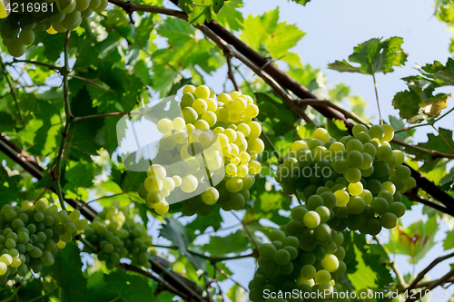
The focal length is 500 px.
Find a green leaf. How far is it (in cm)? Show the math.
Pixel: (374, 57)
Edge pixels: (328, 67), (402, 50)
Size in pixels = sqrt((402 - 328)**2 + (67 - 50)**2) = 76 px
Real size ~ 9.5 cm
Distance from the camera = focal length * real size / size in pixels = 500 * 9.5 / 76 = 62.5 cm
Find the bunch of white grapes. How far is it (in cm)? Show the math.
Pixel: (350, 177)
Edge pixels: (286, 159), (404, 191)
Size in pixels = sqrt((404 - 286)**2 + (191 - 159)**2) = 122 px
Real size ~ 12.4 cm
Distance from the camera = focal length * real size / size in pixels = 500 * 12.4 / 122 = 50.8 cm
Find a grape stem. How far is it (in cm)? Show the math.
Pixel: (68, 121)
Edge pixels: (63, 209), (70, 31)
Size in pixels = sqrt((70 - 63)**2 + (209 - 31)**2) = 178 px
Real size ~ 21.0 cm
Distance from the camera = focal length * real size / size in pixels = 500 * 21.0 / 178 = 59.0 cm
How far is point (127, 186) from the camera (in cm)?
72.0
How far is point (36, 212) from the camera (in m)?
0.553
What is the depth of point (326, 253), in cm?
51.8
